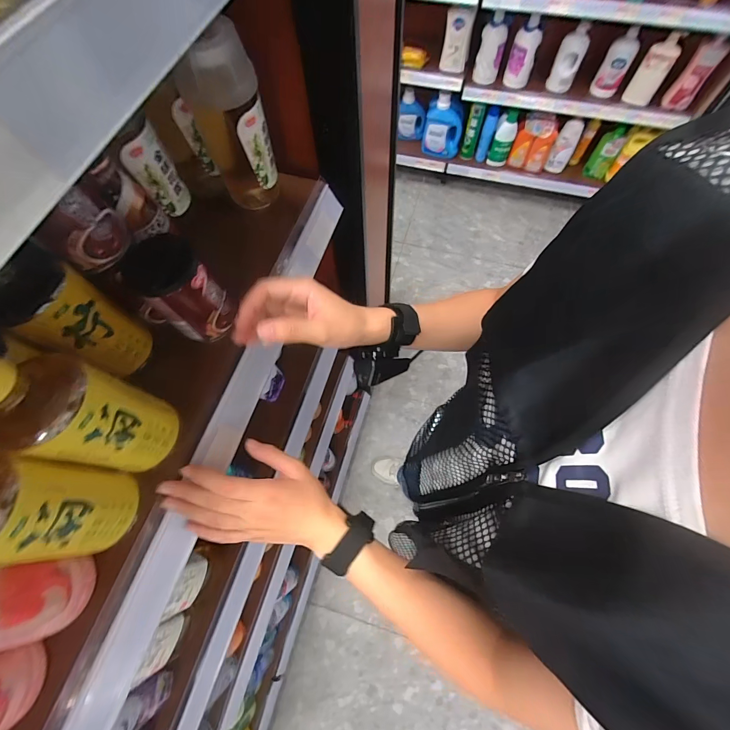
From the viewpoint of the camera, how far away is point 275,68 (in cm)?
42.5

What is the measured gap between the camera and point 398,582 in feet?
1.10

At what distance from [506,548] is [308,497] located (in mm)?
192

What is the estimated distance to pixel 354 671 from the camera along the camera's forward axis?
109.6cm

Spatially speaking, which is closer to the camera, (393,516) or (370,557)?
(370,557)

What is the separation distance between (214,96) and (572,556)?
1.536 feet

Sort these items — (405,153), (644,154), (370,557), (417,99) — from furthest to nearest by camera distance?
(405,153) > (417,99) > (370,557) > (644,154)

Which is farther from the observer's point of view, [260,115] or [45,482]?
[260,115]

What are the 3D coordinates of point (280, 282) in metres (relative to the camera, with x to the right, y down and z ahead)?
(-0.076, -0.074, 0.308)

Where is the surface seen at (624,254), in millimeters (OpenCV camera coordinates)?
(164, -70, 217)

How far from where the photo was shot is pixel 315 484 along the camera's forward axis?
0.36m

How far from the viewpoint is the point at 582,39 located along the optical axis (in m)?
1.10

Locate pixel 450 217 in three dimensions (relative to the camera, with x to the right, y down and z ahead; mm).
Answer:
(403, -696, 1629)

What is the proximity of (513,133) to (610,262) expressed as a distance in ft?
4.95

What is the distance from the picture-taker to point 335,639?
3.723 feet

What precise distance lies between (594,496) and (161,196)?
49.6 cm

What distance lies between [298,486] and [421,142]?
1683 millimetres

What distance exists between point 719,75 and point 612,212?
152.6cm

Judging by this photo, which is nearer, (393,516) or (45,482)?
(45,482)

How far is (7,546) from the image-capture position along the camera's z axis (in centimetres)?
20.4

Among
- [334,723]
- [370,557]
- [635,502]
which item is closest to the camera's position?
[635,502]

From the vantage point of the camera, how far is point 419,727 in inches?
40.46

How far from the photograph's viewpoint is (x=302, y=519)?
0.34 metres
